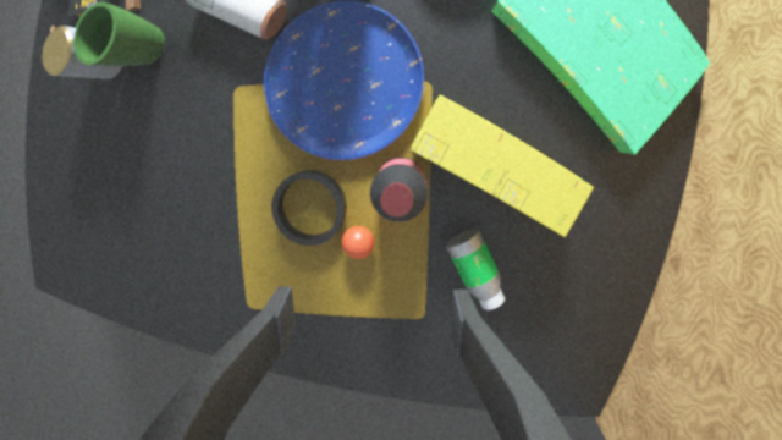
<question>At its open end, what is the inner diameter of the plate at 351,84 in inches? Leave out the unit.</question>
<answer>7</answer>
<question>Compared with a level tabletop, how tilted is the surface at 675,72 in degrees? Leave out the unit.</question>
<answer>0</answer>
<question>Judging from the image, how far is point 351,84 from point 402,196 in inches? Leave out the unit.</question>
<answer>7</answer>
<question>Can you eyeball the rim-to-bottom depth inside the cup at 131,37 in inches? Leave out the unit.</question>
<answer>4</answer>
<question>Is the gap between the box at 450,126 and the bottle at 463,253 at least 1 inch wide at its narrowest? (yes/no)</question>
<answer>yes</answer>
